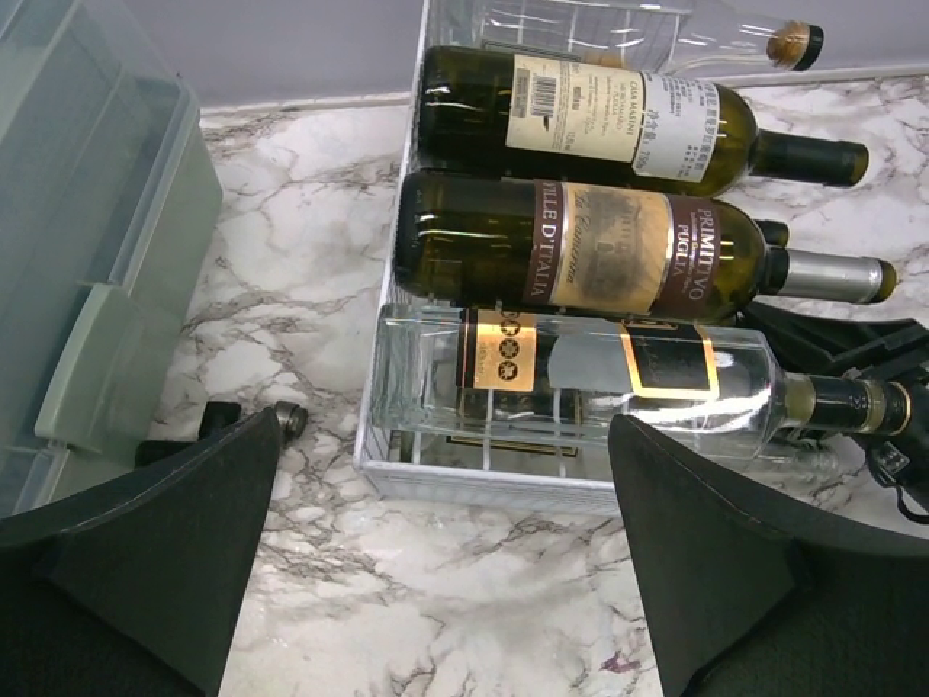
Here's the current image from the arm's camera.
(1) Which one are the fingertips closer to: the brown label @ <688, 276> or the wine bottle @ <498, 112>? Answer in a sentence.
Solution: The brown label is nearest.
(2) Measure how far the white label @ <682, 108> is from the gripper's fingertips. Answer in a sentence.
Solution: The gap is 28.0 cm.
